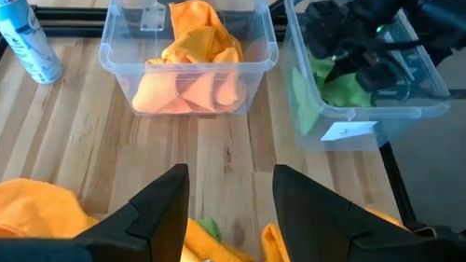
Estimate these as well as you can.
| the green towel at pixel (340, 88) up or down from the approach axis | down |
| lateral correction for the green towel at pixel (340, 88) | right |
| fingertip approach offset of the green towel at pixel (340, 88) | 34.8 centimeters |
